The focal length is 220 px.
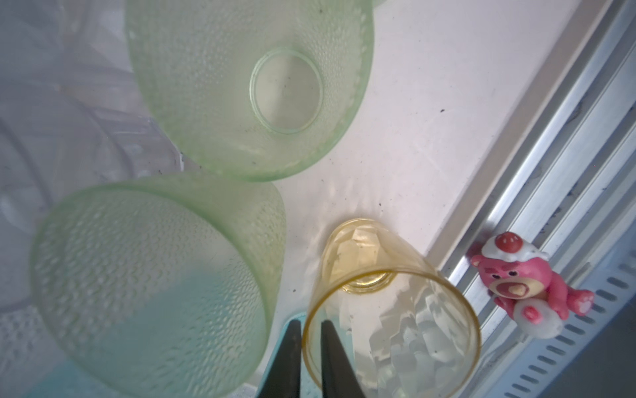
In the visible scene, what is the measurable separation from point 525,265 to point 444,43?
0.133 m

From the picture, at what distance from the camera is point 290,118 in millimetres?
145

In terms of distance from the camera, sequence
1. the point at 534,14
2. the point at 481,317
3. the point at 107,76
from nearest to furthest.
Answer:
the point at 534,14, the point at 107,76, the point at 481,317

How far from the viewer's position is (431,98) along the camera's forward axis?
0.137 m

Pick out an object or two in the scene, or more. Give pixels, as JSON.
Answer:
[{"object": "yellow glass", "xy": [388, 310]}]

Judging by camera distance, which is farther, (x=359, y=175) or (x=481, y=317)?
(x=481, y=317)

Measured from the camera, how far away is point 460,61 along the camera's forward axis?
13.1 centimetres

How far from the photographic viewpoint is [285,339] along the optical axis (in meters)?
0.081

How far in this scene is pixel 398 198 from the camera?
6.12 inches

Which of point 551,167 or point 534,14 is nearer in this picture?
point 534,14

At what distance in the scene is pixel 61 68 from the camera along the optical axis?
147 millimetres

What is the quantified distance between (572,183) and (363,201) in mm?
140

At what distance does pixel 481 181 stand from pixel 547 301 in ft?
0.262

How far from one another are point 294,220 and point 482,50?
0.151 m

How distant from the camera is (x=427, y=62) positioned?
132 mm

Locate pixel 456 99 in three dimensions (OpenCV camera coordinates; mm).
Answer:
(88, -59, 137)

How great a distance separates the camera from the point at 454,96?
13.6 cm

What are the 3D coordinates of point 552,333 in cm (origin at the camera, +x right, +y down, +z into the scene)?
(14.4, 7.3, 13.4)
